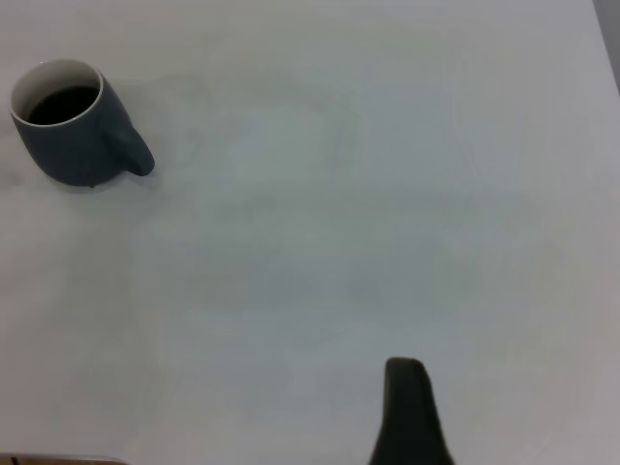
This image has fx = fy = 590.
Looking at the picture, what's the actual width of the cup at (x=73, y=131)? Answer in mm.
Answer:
94 millimetres, roughly.
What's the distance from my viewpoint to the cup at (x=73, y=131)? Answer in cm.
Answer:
Roughly 49.8 centimetres from the viewpoint.
